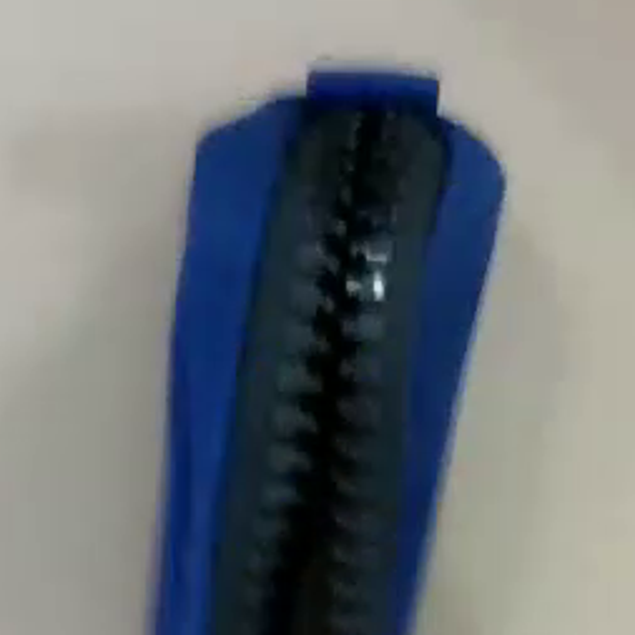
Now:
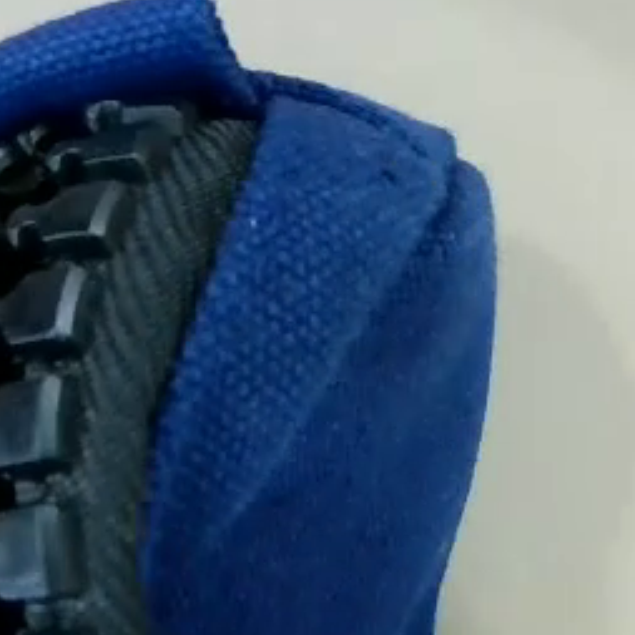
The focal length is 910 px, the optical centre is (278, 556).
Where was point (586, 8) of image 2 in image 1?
[621, 132]
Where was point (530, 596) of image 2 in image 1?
[476, 431]
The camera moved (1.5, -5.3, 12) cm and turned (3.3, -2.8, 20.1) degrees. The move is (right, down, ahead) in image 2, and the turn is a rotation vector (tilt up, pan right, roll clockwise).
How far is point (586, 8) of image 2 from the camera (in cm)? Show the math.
Same point in image 1: (621, 132)
Lens distortion: too large to triangulate
Depth by eye ≈ 13.6 cm
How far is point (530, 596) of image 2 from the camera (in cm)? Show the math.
Same point in image 1: (476, 431)
Lens distortion: too large to triangulate
Depth by eye ≈ 16.4 cm
